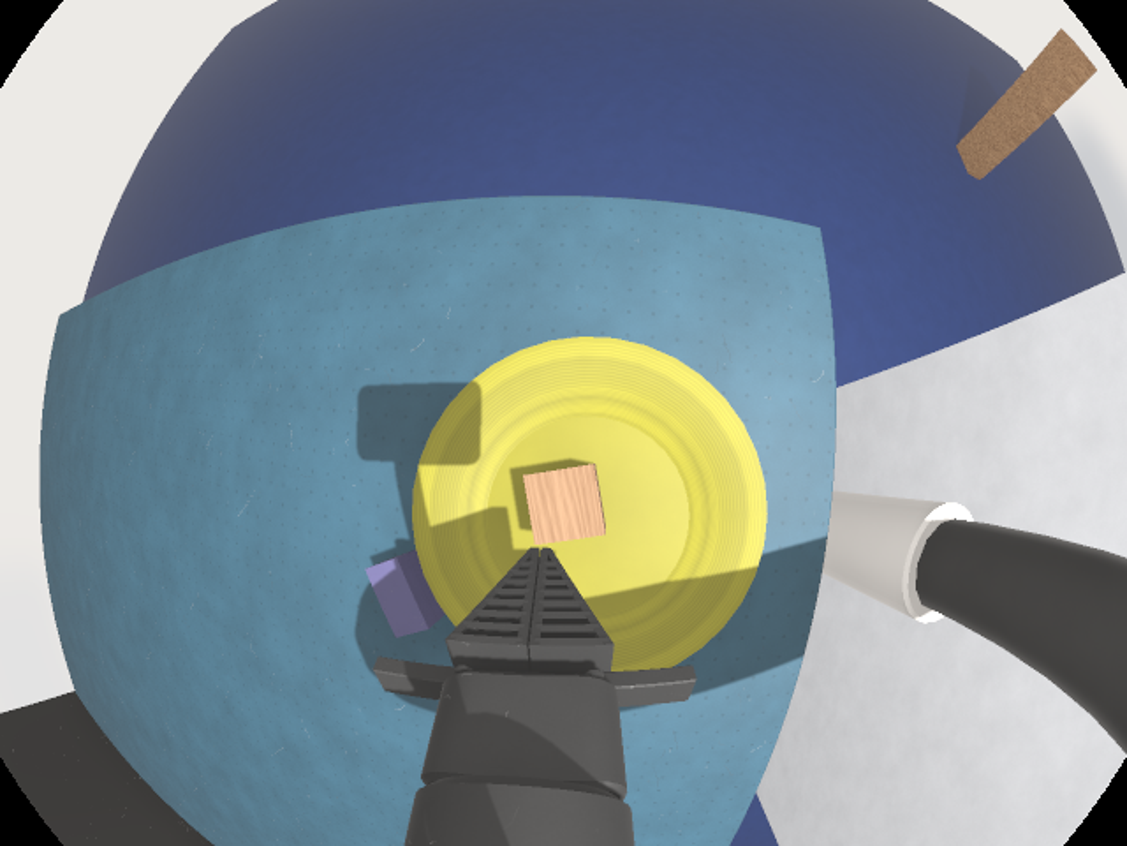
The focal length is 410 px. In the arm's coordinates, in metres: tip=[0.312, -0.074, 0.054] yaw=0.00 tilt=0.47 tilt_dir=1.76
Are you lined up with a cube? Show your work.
Cube: at (566, 504)
Where the gripper would land: (556, 539)
Error right in the picture ≈ 0.005 m
Error up in the picture ≈ 0.018 m
Picture right, in the arm's axes = (cos(yaw), sin(yaw)) = (cos(0.00), sin(0.00)) = (1.000, 0.000)
Picture up, in the arm's axes = (-sin(yaw), cos(yaw)) = (0.000, 1.000)
Move = error right × picture right + error up × picture up = 0.005 × (1.000, 0.000) + 0.018 × (0.000, 1.000) = (0.005, 0.018) m
Goal = tip + move = (0.312, -0.074) + (0.005, 0.018) = (0.317, -0.056) m
Distance to move = √(0.005² + 0.018²) = 0.019 m
Lined up (within 0.02 m)? 0.019 < 0.02, so yes
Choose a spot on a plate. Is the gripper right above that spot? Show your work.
Plate: at (648, 487)
Where the gripper would land: (556, 539)
Error right in the picture ≈ 0.050 m
Error up in the picture ≈ 0.024 m
Picture right, in the arm's axes = (cos(yaw), sin(yaw)) = (cos(0.00), sin(0.00)) = (1.000, 0.000)
Picture up, in the arm's axes = (-sin(yaw), cos(yaw)) = (0.000, 1.000)
Move = error right × picture right + error up × picture up = 0.050 × (1.000, 0.000) + 0.024 × (0.000, 1.000) = (0.050, 0.024) m
Goal = tip + move = (0.312, -0.074) + (0.050, 0.024) = (0.362, -0.050) m
Distance to move = √(0.050² + 0.024²) = 0.055 m
Lined up (within 0.02 m)? 0.055 ≥ 0.02, so no
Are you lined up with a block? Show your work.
Block: at (404, 594)
Where the gripper would land: (556, 539)
Error right in the picture ≈ -0.095 m
Error up in the picture ≈ -0.042 m
Picture right, in the arm's axes = (cos(yaw), sin(yaw)) = (cos(0.00), sin(0.00)) = (1.000, 0.000)
Picture up, in the arm's axes = (-sin(yaw), cos(yaw)) = (0.000, 1.000)
Move = error right × picture right + error up × picture up = -0.095 × (1.000, 0.000) + (-0.042) × (0.000, 1.000) = (-0.095, -0.042) m
Goal = tip + move = (0.312, -0.074) + (-0.095, -0.042) = (0.217, -0.116) m
Distance to move = √((-0.095)² + (-0.042)²) = 0.104 m
Lined up (within 0.02 m)? 0.104 ≥ 0.02, so no
